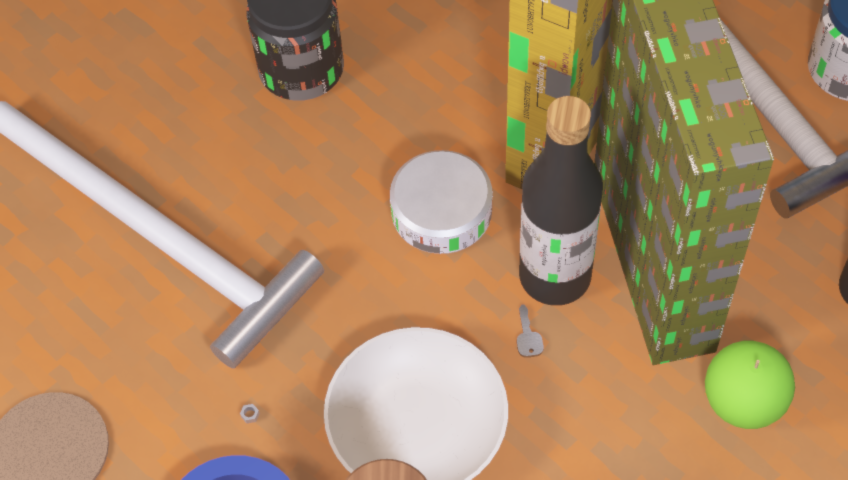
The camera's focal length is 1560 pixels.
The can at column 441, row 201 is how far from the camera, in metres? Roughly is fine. Approximately 1.3 m
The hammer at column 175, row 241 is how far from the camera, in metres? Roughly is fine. Approximately 1.3 m
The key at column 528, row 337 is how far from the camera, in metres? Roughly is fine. Approximately 1.3 m
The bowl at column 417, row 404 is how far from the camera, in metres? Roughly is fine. Approximately 1.2 m
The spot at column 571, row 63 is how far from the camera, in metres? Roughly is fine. Approximately 1.1 m
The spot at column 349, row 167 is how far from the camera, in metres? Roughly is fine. Approximately 1.3 m
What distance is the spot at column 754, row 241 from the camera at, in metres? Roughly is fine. Approximately 1.3 m
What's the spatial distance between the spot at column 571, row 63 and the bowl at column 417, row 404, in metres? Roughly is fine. Approximately 0.3 m
